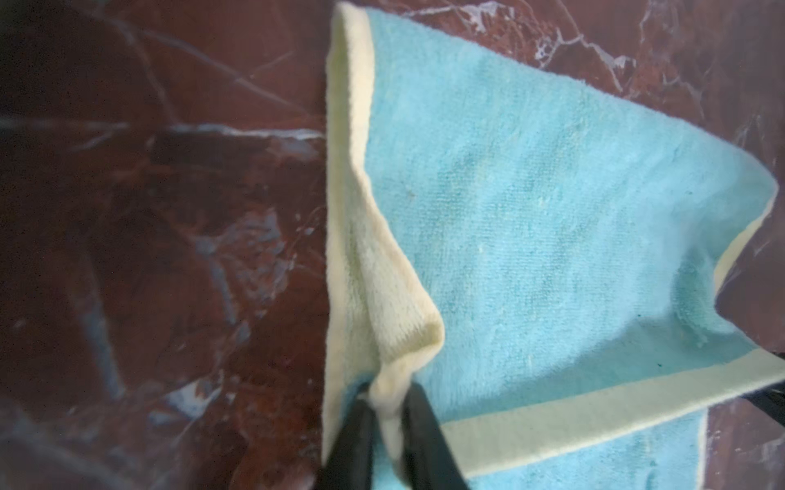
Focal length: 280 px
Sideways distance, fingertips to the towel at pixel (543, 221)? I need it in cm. 6.6 centimetres to the right
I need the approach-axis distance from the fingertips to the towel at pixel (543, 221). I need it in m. About 0.046 metres
